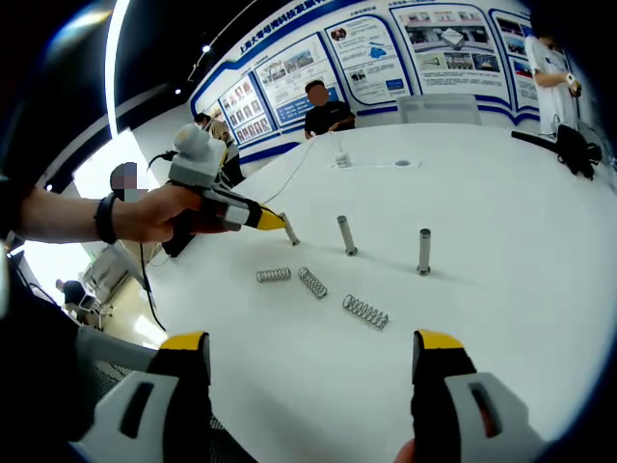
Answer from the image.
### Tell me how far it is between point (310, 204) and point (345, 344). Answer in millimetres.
~314 millimetres

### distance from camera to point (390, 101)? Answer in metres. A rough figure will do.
~1.62 metres

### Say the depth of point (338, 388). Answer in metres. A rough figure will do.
~0.14 metres

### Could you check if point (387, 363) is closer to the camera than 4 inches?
no

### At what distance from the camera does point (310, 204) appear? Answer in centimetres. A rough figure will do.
~43 centimetres

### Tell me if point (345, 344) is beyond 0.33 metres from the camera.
no

